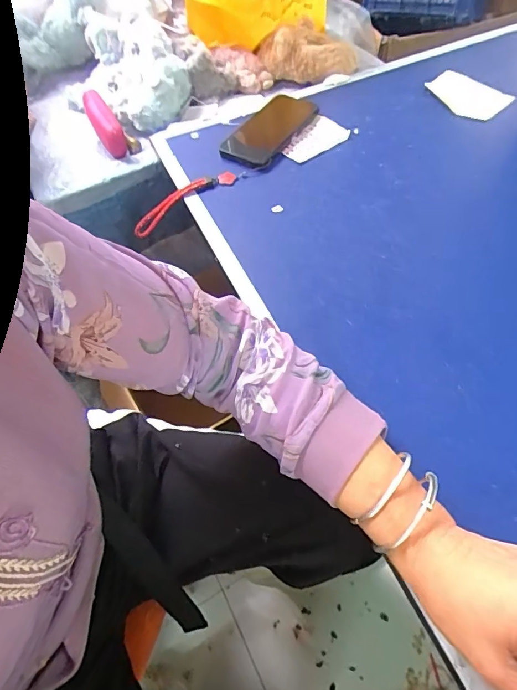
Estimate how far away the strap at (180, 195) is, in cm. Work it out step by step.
Edge pixels: (134, 230), (230, 172)
Real size: about 15.4 cm
Size in pixels = sqrt((230 - 134)^2 + (230 - 172)^2) = 112 px
Focal length: about 440 px
Depth = focal length * real size / size in pixels = 440 * 15.4 / 112 = 60.5 cm
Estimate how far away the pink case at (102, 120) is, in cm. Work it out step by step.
Edge pixels: (86, 91), (124, 157)
Real size: about 11.8 cm
Size in pixels = sqrt((124 - 86)^2 + (157 - 91)^2) = 76 px
Depth = focal length * real size / size in pixels = 440 * 11.8 / 76 = 68.3 cm
